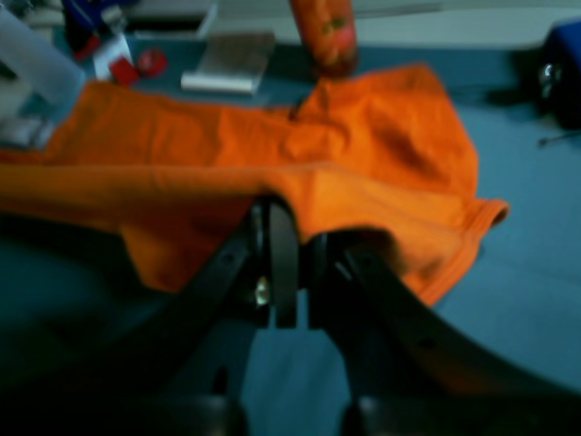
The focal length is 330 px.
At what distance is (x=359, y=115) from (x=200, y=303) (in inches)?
12.48

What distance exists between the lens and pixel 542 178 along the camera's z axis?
0.280 meters

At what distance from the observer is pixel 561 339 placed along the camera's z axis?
230 millimetres

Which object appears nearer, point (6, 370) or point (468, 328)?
point (468, 328)

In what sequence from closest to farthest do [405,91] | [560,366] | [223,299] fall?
[223,299]
[560,366]
[405,91]

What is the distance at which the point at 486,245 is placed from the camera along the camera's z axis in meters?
0.270

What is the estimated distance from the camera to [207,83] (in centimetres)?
43.6

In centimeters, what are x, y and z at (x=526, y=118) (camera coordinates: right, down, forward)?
(22.3, -9.4, 30.7)

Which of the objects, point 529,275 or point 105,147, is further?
point 105,147

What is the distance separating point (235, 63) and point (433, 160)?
0.290 metres

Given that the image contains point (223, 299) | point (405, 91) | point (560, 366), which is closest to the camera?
point (223, 299)

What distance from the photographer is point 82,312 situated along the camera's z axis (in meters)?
0.349

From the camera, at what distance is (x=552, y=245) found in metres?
0.256

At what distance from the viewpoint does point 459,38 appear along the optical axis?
1.213 ft

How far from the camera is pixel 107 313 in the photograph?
34.0 centimetres

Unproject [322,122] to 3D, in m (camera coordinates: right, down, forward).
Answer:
(0.035, -0.103, 0.359)

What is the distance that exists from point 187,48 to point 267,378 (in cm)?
45.6

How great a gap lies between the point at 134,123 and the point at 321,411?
393 mm

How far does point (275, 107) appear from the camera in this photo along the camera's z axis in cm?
39.4

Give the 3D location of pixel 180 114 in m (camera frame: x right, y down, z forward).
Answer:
(-0.137, -0.129, 0.415)

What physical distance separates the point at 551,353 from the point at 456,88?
0.846 feet

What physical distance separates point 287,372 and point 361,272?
0.739 ft

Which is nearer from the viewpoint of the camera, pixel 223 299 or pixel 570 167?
pixel 223 299
